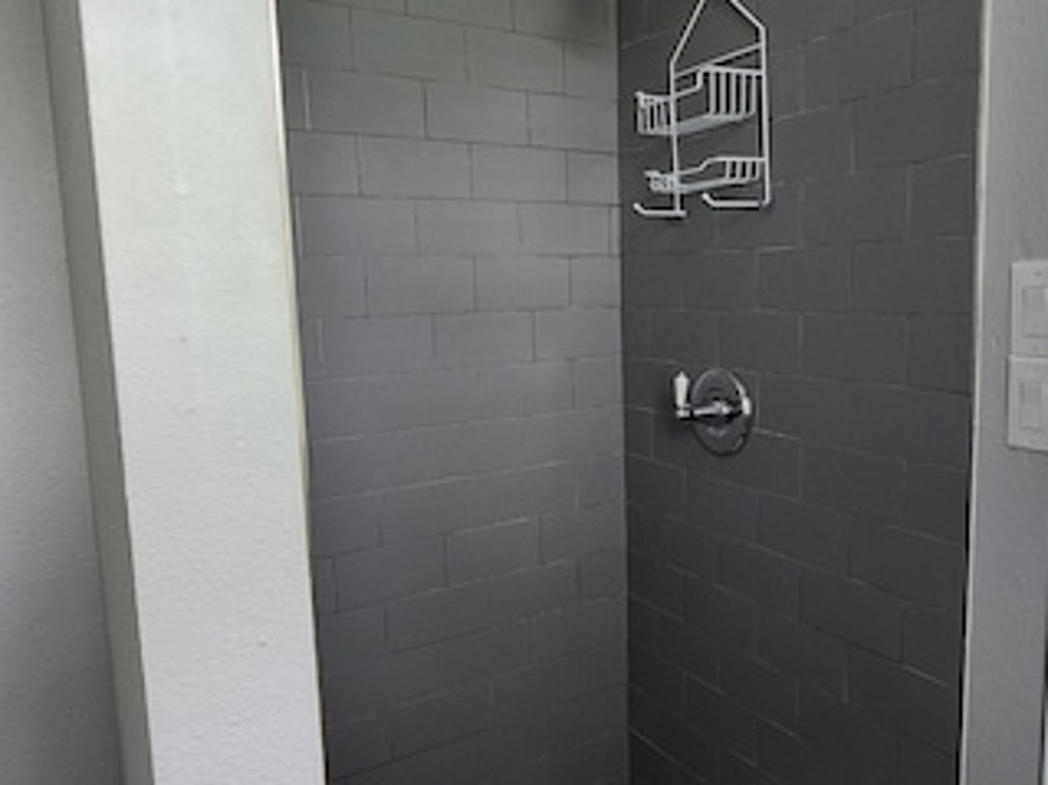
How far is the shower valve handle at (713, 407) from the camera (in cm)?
163.7
